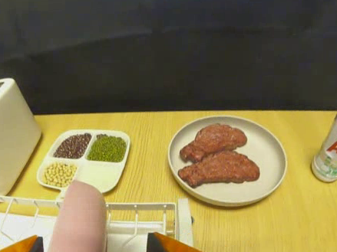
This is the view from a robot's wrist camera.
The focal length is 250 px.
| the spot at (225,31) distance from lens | 49.0 cm |
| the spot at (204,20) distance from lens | 47.8 cm |
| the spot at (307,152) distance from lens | 42.1 cm |
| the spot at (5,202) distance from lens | 33.2 cm |
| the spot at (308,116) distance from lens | 51.5 cm |
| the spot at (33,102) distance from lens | 60.0 cm |
